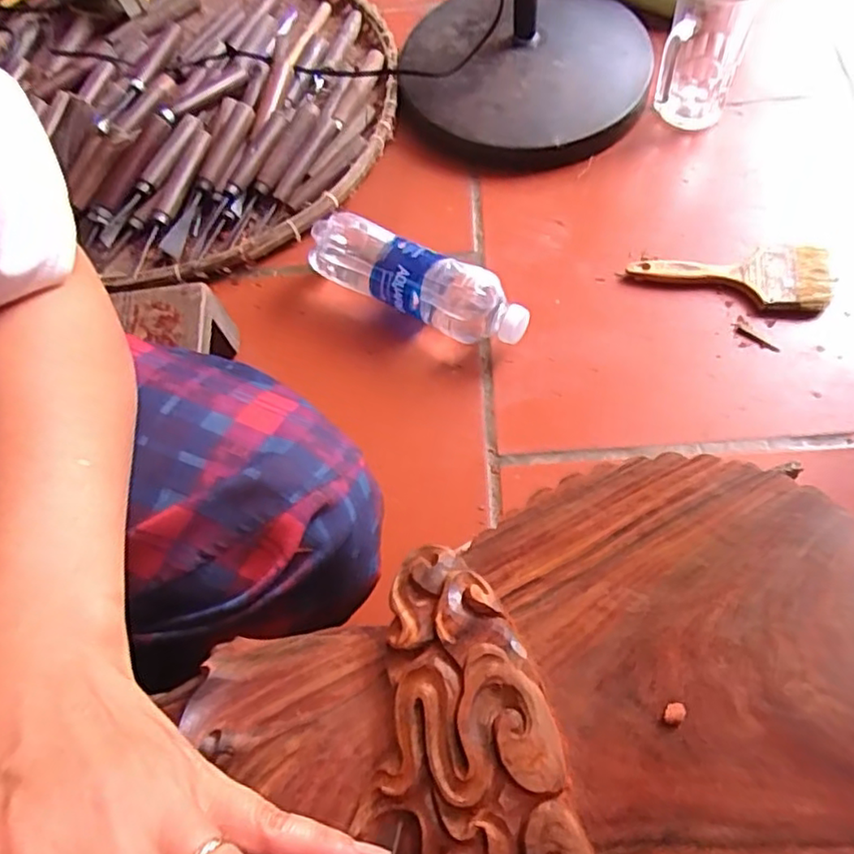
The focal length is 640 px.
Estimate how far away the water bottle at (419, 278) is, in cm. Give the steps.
Edges: (312, 228), (527, 330)
Real span parallel to the image plane ≈ 21.4 cm
Span in pixels = sqrt((527 - 312)^2 + (330 - 228)^2) = 238 px
Depth = focal length * real span / span in pixels = 640 * 21.4 / 238 = 57.5 cm
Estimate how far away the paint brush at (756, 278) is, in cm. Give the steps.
Edges: (624, 277), (834, 277)
Real span parallel to the image plane ≈ 19.2 cm
Span in pixels = 834 - 624 = 210 px
Depth = focal length * real span / span in pixels = 640 * 19.2 / 210 = 58.5 cm
